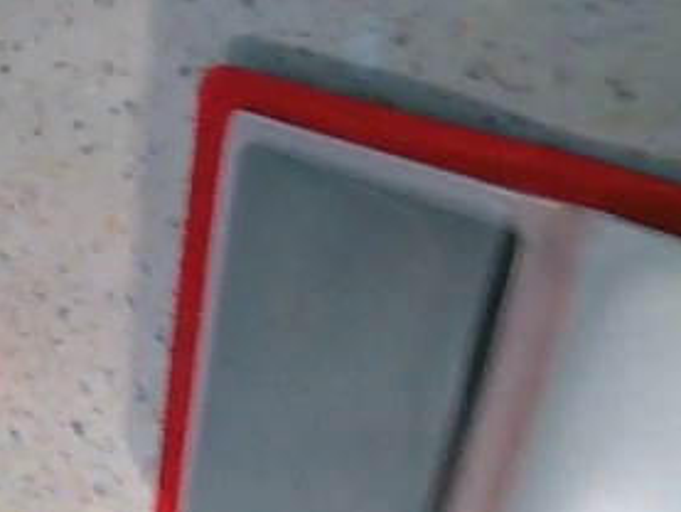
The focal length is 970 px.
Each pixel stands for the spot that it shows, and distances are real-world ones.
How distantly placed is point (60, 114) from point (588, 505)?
13.7 cm

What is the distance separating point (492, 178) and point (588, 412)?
0.037 meters

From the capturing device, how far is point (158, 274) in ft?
0.660

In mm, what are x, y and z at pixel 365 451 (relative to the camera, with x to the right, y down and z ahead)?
(4, 34, 165)

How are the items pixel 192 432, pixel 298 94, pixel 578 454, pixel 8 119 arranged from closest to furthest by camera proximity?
pixel 578 454
pixel 298 94
pixel 192 432
pixel 8 119

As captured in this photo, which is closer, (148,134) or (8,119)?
(148,134)

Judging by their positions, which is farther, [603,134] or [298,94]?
[298,94]

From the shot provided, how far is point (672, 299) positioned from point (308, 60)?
74mm

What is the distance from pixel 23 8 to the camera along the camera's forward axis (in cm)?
21.2

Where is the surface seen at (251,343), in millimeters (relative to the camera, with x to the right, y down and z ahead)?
(-17, 16, 178)

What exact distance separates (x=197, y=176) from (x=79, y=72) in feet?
0.142

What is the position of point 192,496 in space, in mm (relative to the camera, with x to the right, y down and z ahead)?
(-30, 49, 193)

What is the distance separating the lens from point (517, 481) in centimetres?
14.8

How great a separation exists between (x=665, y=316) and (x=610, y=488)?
0.026 m

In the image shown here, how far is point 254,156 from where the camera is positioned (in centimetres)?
17.1

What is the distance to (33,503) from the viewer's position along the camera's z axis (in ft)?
0.797

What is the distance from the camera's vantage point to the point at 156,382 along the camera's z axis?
0.207 meters

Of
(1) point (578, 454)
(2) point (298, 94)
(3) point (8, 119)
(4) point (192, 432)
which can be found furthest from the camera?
(3) point (8, 119)

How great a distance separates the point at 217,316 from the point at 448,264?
5.2 centimetres

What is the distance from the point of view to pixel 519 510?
148 millimetres

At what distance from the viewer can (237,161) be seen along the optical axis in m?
0.174

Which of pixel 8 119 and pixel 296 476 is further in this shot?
pixel 8 119

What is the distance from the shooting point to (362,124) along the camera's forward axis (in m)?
0.159
